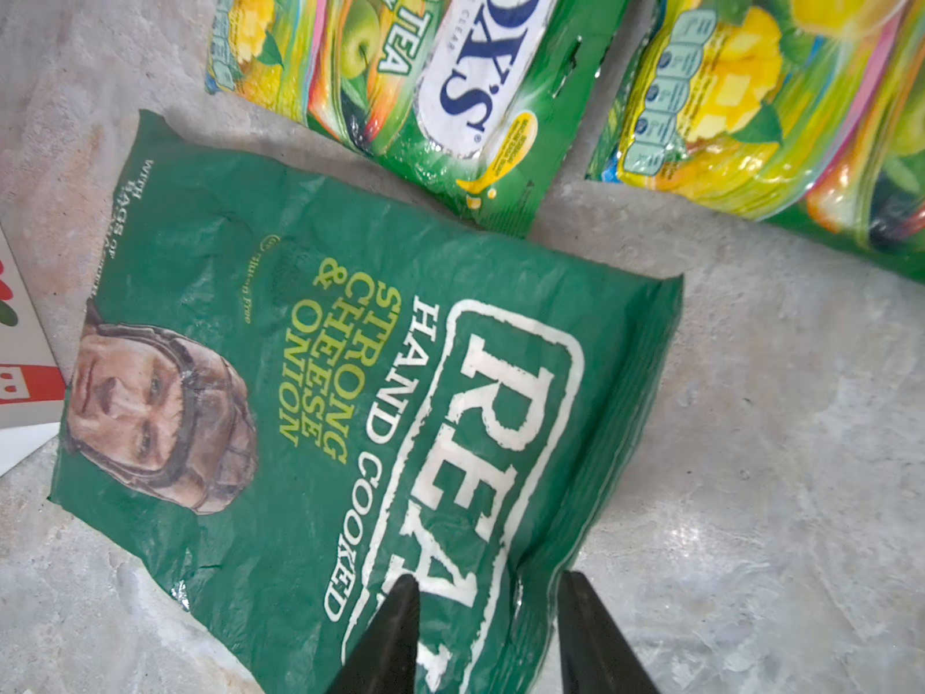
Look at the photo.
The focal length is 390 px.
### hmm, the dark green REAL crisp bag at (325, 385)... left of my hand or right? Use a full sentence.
The dark green REAL crisp bag at (325, 385) is positioned to the gripper's left.

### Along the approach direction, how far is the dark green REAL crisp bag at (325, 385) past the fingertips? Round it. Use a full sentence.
Measured along the approach axis, the fingertips are short of the dark green REAL crisp bag at (325, 385) by 7 cm.

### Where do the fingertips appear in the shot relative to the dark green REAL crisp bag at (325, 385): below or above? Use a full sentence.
In the shot, the fingertips are below the dark green REAL crisp bag at (325, 385).

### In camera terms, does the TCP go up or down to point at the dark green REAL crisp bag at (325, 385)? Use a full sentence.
In this camera frame, the fingers aim at the dark green REAL crisp bag at (325, 385) once they move up.

